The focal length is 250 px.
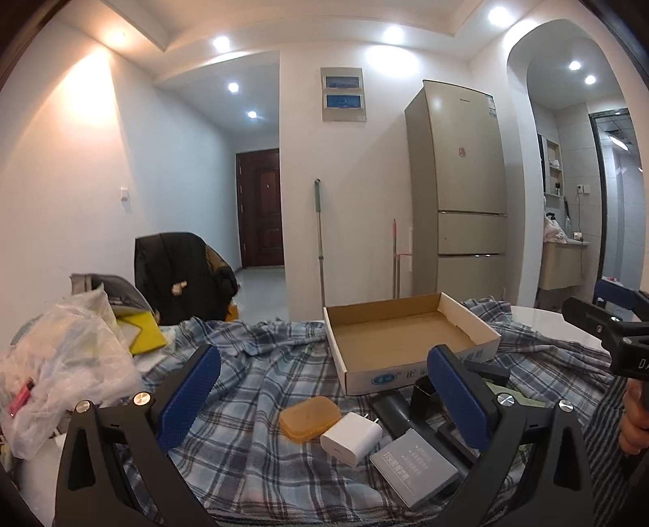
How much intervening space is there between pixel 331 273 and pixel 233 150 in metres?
3.469

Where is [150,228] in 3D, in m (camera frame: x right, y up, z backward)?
(-1.569, 0.415, -1.827)

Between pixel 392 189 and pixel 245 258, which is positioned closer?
pixel 392 189

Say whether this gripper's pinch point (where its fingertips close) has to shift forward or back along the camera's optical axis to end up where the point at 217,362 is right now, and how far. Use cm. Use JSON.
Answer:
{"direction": "back", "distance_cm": 3.0}

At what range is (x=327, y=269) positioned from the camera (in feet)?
5.923

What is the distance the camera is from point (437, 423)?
21.5cm

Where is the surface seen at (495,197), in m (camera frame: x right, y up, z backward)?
(1.045, 0.469, -1.208)

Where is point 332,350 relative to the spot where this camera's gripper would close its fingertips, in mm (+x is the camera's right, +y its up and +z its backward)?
(12, -76, -218)

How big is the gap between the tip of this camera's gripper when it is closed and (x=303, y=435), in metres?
0.144

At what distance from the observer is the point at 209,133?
289.2 cm

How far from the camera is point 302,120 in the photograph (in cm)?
157.5

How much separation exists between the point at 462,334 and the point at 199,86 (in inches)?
118.32

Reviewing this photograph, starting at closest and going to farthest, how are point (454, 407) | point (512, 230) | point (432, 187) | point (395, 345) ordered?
point (454, 407), point (395, 345), point (432, 187), point (512, 230)

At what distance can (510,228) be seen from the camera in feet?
4.810

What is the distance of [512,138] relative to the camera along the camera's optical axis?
1235 millimetres

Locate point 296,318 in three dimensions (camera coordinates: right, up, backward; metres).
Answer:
(-0.212, -0.345, -1.893)

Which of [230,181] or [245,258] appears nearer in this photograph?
[230,181]

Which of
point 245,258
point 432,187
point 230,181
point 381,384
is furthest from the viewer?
point 245,258

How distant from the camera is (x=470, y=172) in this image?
118.2 cm

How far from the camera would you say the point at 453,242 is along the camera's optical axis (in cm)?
128.8

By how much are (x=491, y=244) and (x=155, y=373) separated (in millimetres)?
1657

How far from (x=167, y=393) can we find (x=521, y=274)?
1.990 meters

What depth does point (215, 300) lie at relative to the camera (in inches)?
55.35

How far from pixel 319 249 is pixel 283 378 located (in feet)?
4.886

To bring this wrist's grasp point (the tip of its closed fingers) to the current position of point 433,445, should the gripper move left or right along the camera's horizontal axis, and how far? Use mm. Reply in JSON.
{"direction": "right", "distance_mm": 101}

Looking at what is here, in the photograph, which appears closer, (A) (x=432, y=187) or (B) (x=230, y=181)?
(A) (x=432, y=187)

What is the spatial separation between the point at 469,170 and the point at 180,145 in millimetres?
2788
